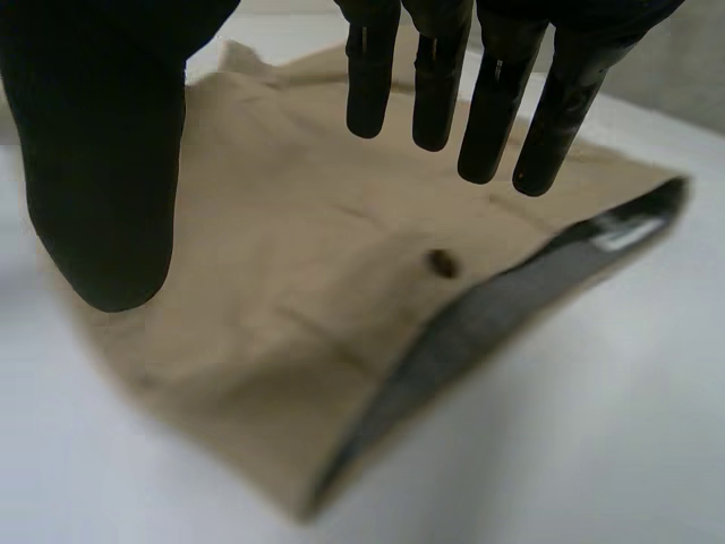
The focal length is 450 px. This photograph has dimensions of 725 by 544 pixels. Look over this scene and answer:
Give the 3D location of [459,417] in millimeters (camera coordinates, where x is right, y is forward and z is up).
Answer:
(59, 260, -87)

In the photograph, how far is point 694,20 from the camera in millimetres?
576

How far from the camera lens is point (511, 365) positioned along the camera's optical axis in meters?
0.29

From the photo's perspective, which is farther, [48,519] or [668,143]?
[668,143]

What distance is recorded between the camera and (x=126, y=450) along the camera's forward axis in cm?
23.4

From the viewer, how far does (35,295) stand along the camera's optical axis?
0.30m

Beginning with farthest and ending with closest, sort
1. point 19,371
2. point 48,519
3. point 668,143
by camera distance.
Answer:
point 668,143 → point 19,371 → point 48,519

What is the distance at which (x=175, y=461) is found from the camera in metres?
0.23

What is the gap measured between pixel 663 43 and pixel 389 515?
70.5 cm

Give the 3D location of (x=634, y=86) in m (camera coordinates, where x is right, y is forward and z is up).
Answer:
(0.405, 0.648, 0.266)

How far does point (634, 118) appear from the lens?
619mm

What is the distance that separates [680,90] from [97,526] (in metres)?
0.79

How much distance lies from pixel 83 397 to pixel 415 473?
19.1 cm

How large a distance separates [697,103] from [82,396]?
0.77m

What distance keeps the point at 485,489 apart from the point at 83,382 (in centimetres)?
23.4

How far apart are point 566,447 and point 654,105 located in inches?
23.56

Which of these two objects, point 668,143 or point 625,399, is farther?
point 668,143

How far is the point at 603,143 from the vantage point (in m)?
0.55

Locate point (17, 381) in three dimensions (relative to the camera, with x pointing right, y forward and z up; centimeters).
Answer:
(-19.7, 25.6, -6.5)

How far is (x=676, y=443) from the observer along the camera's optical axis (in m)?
0.26

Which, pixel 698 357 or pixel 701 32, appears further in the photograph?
pixel 701 32

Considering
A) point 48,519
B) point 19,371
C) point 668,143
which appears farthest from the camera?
point 668,143

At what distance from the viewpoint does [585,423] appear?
0.859 ft
